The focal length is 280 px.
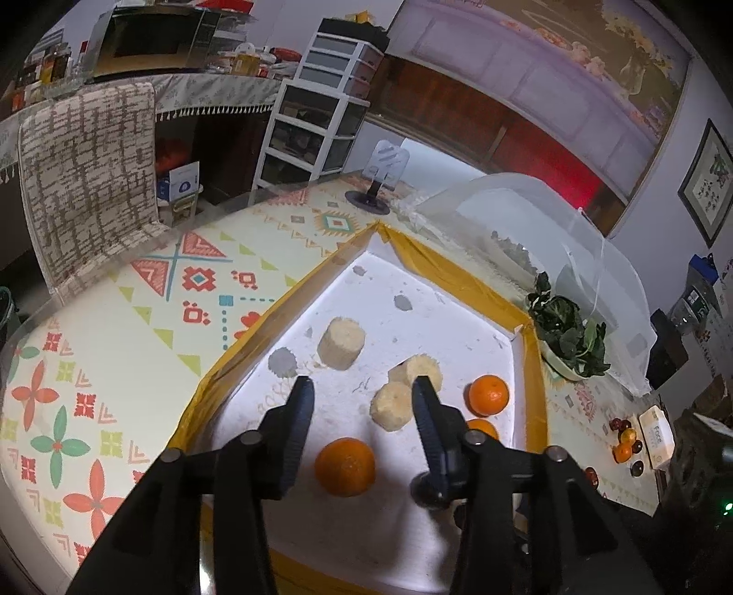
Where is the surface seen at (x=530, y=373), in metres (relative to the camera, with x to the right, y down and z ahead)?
(0.176, 0.066, 0.256)

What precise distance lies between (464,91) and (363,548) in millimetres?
1730

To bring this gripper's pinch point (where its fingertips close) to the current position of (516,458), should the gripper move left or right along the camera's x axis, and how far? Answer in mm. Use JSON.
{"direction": "right", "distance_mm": 47}

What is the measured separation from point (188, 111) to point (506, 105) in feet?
4.589

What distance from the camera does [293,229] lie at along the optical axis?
0.318 meters

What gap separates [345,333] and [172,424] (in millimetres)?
129

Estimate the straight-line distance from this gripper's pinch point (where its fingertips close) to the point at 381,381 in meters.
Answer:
0.084

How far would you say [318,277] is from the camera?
220 mm

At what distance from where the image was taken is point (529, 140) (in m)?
1.082

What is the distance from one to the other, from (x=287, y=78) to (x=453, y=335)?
4.857ft

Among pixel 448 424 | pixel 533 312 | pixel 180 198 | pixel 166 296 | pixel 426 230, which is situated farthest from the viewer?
pixel 180 198

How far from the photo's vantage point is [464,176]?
805 millimetres

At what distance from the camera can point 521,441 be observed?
205mm

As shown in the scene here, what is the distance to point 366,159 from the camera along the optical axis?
4.639 feet

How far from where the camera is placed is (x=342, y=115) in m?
1.067

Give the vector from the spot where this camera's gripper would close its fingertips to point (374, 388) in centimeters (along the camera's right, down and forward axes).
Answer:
(0.8, 2.3, 7.3)

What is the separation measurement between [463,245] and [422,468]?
394 mm

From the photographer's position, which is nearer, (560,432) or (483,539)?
(483,539)

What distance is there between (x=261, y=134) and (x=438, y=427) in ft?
5.240

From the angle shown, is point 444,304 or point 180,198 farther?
point 180,198

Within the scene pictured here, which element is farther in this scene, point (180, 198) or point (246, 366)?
point (180, 198)

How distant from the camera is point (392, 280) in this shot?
31.2 centimetres

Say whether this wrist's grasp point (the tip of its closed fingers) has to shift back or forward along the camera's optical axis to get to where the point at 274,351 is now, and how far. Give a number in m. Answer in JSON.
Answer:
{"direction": "forward", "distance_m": 0.062}

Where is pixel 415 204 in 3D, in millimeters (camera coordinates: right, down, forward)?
(91, -188, 468)

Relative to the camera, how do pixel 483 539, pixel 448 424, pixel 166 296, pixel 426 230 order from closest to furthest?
pixel 483 539 → pixel 448 424 → pixel 166 296 → pixel 426 230

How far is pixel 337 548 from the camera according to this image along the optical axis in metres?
0.114

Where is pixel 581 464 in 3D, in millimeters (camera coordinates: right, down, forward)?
(261, 185, 224)
